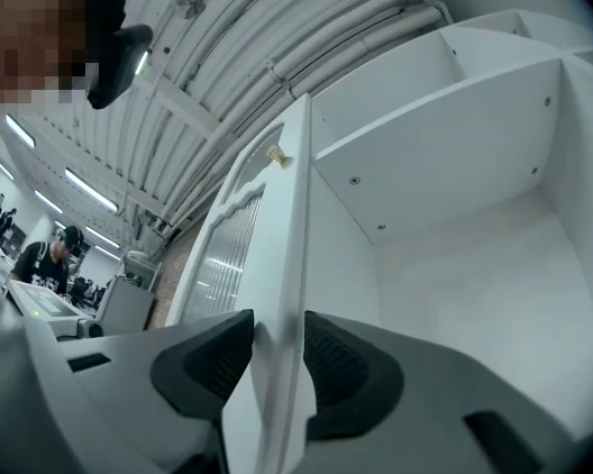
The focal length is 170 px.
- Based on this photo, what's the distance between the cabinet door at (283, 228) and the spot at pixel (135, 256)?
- Just about 317.4 cm.
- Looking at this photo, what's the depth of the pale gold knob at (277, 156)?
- Maybe 19.2 cm.
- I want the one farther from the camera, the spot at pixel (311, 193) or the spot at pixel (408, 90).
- I'd go with the spot at pixel (408, 90).
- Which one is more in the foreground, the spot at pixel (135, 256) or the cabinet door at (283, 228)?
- The cabinet door at (283, 228), by the look of it.
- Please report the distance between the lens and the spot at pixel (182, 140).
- Roughly 144.1 cm from the viewpoint.
